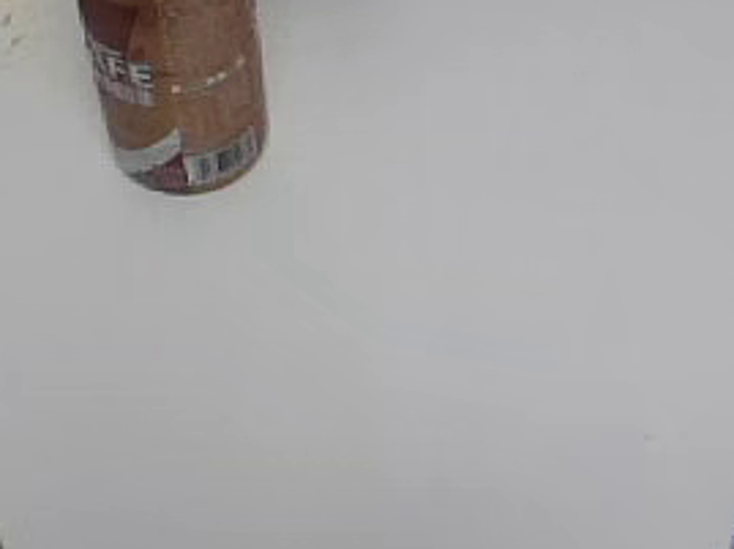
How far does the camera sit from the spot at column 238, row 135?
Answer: About 45.0cm.
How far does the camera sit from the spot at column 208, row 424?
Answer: About 40.5cm.
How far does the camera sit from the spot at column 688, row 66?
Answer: About 49.9cm.
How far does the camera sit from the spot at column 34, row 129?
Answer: About 48.9cm.
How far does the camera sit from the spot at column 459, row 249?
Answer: About 44.6cm.
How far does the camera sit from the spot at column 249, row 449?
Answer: About 39.9cm.
